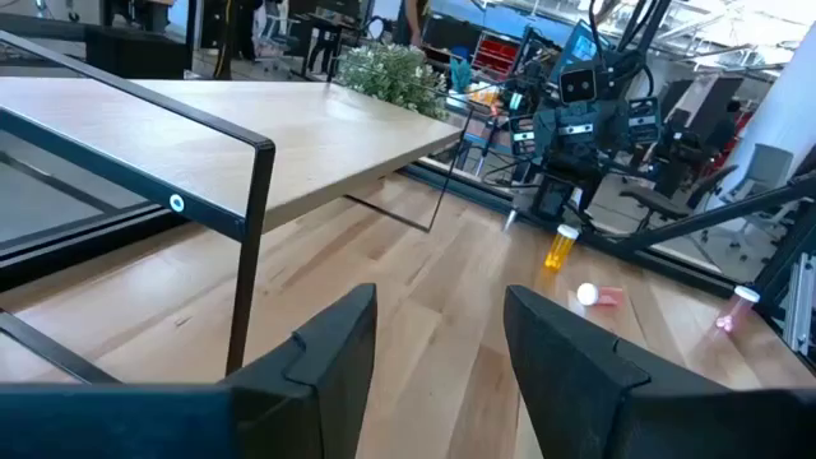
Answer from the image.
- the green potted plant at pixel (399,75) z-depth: 62 centimeters
